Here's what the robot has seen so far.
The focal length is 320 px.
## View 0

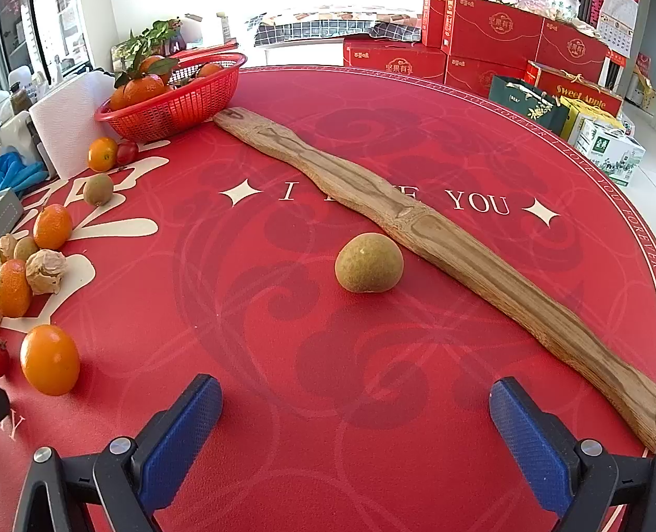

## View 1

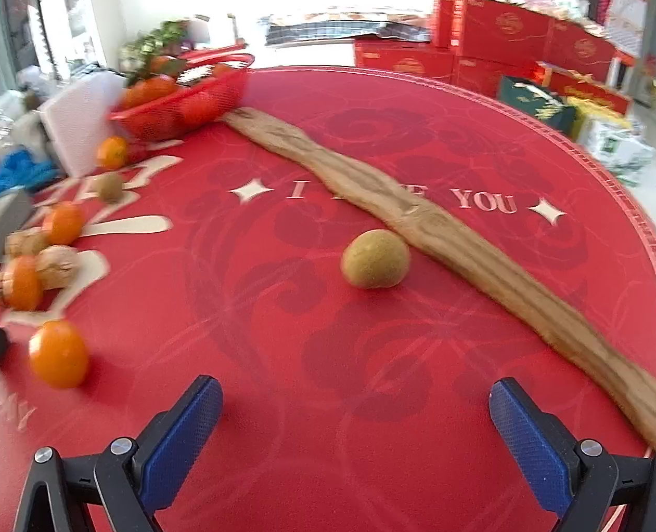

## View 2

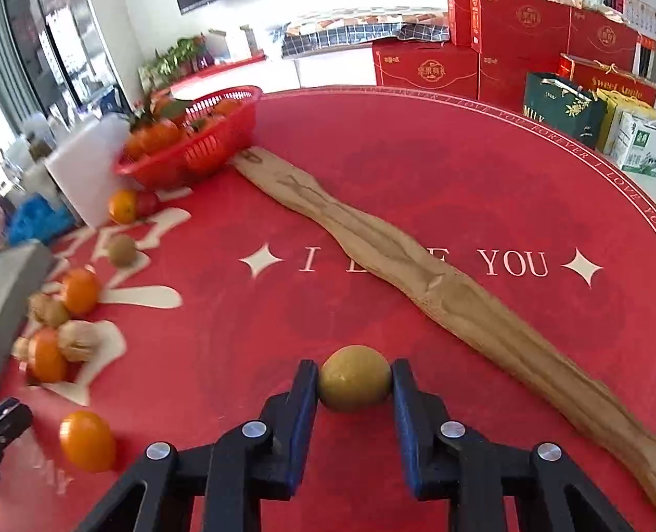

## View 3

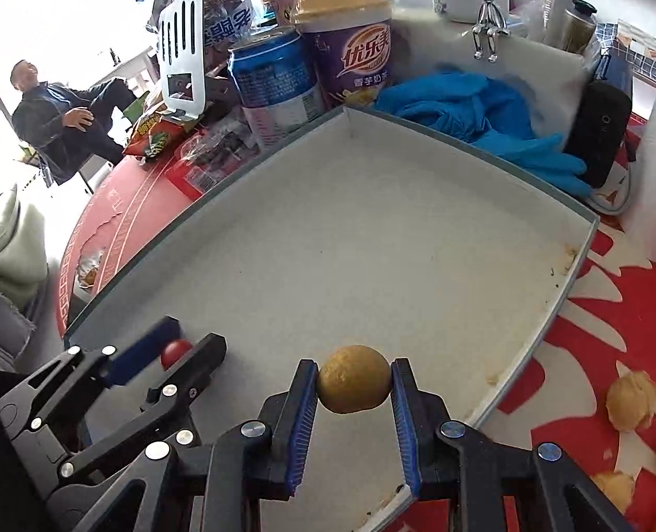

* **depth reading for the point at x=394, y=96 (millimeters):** 222
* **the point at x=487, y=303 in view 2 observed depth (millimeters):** 130
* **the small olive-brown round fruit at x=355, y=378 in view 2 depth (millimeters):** 100
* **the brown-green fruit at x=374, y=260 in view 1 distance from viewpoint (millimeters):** 124
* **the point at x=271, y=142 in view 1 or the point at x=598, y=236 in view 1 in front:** point at x=598, y=236 in view 1
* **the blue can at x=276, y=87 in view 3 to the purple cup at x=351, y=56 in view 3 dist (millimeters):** 60
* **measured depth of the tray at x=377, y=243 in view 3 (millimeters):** 187
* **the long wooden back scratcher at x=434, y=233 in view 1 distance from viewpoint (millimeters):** 149
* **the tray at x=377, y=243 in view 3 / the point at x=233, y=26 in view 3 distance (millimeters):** 332
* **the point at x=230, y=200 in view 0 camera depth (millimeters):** 188
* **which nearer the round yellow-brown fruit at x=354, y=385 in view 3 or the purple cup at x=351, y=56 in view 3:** round yellow-brown fruit
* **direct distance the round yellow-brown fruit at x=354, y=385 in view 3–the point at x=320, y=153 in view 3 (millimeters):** 196
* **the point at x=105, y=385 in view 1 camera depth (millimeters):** 118
